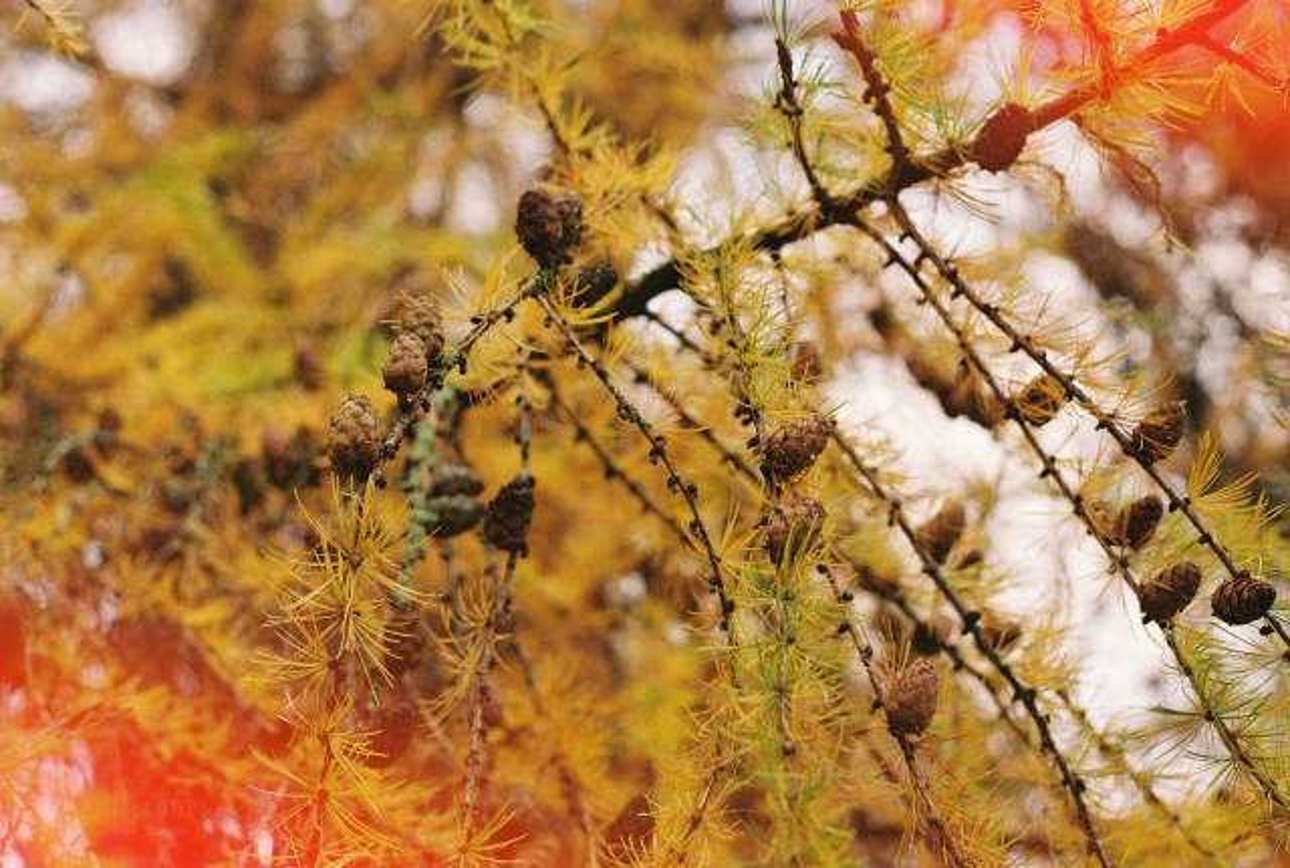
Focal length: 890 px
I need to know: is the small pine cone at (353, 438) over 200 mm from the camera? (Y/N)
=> Y.
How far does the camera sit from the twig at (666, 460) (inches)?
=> Roughly 13.4 in.
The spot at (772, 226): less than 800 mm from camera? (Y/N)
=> Y.
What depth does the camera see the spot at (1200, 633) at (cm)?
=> Roughly 37.4 cm.
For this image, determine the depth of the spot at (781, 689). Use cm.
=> Roughly 30.6 cm.
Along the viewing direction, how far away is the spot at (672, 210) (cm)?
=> Roughly 48.0 cm.
